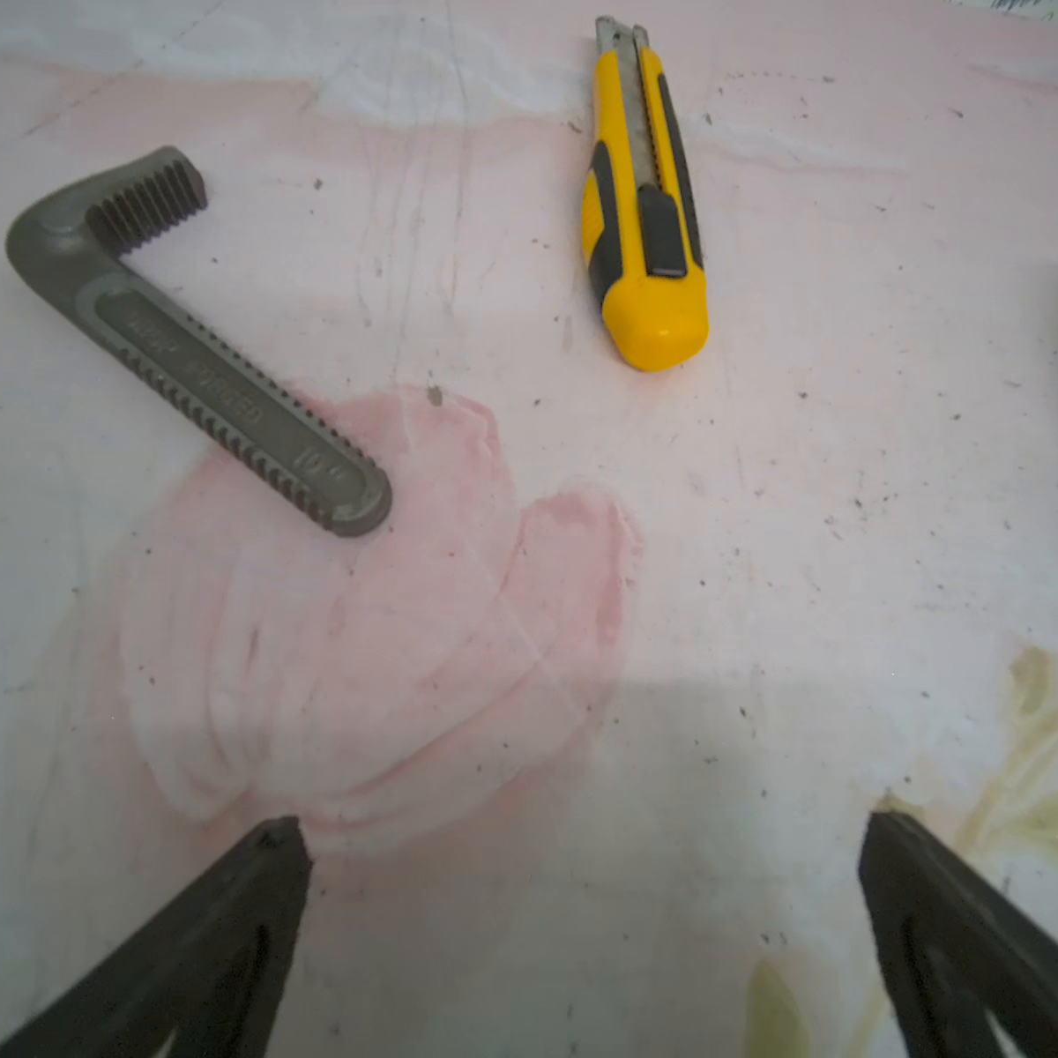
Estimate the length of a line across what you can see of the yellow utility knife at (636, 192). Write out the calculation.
Actual span ≈ 3.5 cm
Endpoints: (582, 201), (689, 184)
Span in pixels = √((689 − 582)² + (201 − 184)²) = 108 px
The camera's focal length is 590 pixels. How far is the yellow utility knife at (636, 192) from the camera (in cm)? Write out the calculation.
Depth = focal length × actual span / span in pixels = 590 × 3.5 / 108 = 19.1 cm
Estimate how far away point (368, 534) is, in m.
0.14
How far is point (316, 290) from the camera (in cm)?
16.9
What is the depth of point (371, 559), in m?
0.14
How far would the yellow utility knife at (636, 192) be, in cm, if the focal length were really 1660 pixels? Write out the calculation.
Depth = focal length × actual span / span in pixels = 1660 × 3.5 / 108 = 53.8 cm
